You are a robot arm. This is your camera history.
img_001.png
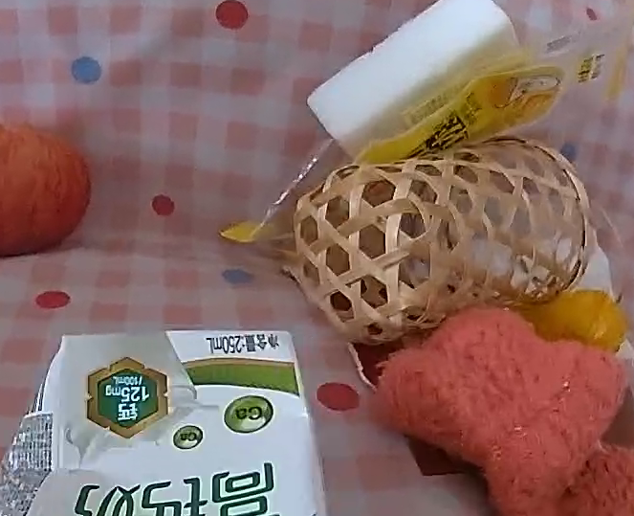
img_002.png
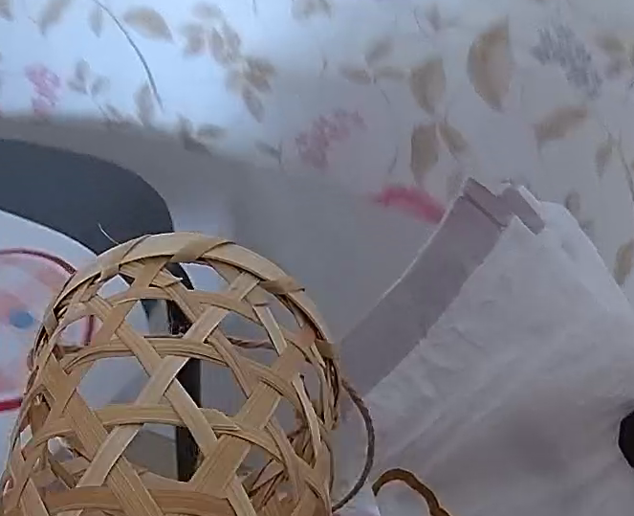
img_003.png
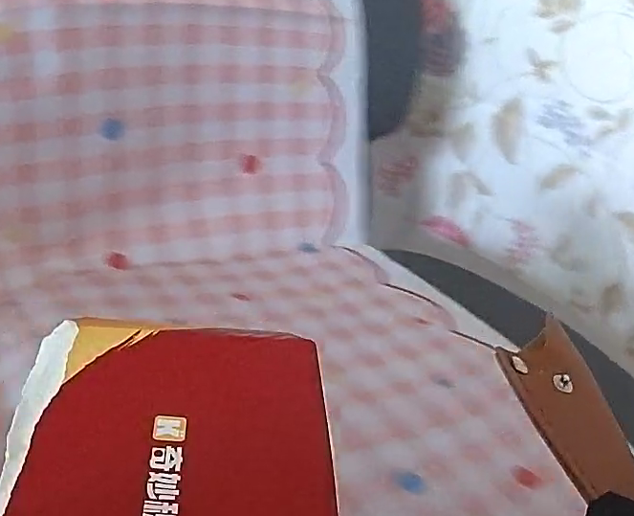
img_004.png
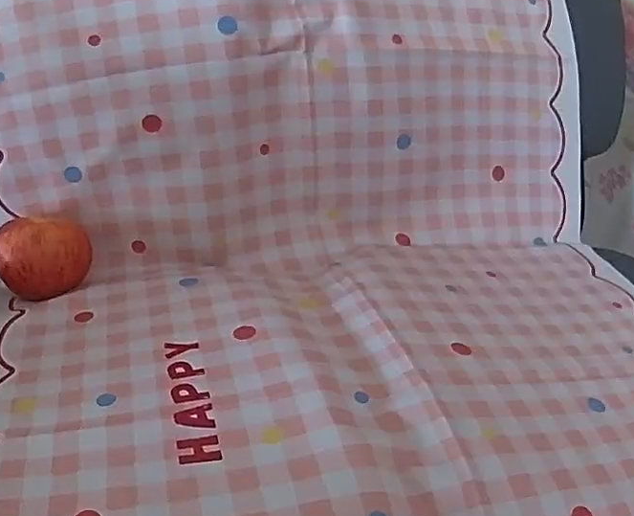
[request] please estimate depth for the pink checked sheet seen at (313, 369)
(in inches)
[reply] Roughly 13.7 inches.
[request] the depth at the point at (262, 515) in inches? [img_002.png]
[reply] 3.6 inches, roughly.
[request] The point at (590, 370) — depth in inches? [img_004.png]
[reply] Approximately 15.8 inches.
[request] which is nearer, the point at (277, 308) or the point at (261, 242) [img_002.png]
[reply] The point at (277, 308) is closer.
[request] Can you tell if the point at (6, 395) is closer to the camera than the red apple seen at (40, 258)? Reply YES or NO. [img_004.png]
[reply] YES
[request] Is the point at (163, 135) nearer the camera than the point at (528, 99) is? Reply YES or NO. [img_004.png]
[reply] YES
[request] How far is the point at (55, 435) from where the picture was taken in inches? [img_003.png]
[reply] 4.8 inches from the camera.
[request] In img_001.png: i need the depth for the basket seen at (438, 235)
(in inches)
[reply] 8.2 inches or so.
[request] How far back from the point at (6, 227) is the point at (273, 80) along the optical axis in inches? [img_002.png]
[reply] 11.2 inches, approximately.
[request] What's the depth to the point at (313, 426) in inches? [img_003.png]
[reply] Somewhere near 5.6 inches.
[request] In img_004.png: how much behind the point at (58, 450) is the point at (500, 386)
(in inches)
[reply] Around 3.2 inches, I think.
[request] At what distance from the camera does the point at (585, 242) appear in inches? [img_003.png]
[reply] 25.3 inches, roughly.
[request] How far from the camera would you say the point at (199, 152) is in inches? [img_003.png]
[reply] I'd estimate 16.6 inches.
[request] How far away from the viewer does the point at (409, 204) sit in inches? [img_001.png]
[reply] The point at (409, 204) sits about 8.1 inches away.
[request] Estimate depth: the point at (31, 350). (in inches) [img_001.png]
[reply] Looks like 7.8 inches.
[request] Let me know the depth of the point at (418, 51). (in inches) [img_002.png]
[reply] The camera is 20.1 inches from the point at (418, 51).
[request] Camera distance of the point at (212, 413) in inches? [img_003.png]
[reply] I'd say 5.5 inches.
